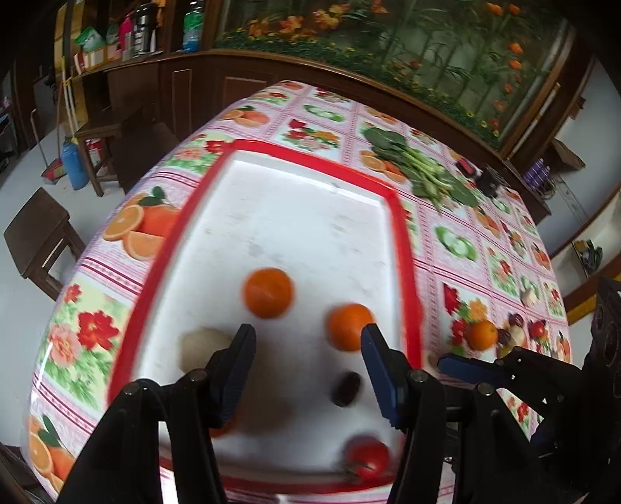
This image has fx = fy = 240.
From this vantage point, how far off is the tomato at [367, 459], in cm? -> Around 11.2 cm.
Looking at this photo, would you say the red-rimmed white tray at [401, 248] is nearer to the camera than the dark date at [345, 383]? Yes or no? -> No.
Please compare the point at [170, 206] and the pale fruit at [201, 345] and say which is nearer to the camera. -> The pale fruit at [201, 345].
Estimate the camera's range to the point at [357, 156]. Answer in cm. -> Around 33.8 cm.
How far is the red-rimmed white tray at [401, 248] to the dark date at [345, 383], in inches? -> Around 5.7 in.
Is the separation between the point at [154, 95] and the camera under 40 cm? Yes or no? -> No.
